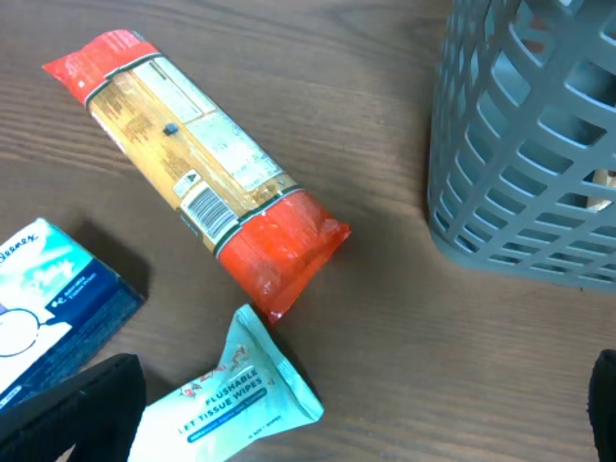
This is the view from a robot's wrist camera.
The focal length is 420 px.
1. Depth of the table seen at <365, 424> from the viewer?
281 mm
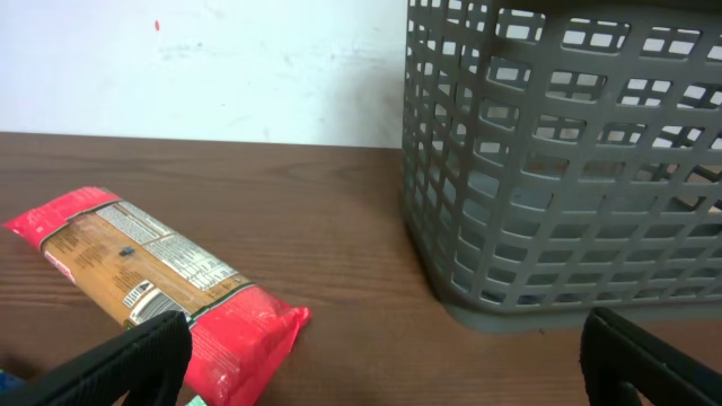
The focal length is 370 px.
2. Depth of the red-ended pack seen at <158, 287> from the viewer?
281 mm
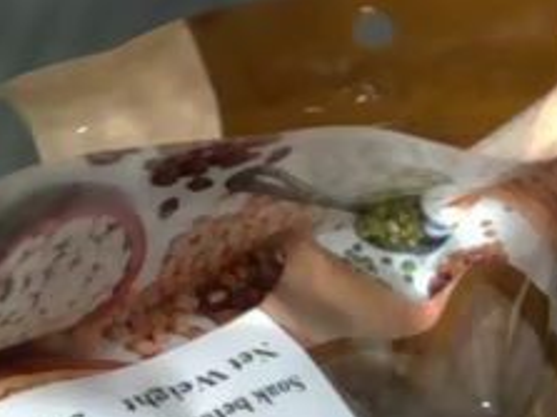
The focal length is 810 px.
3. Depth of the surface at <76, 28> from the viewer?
212 mm
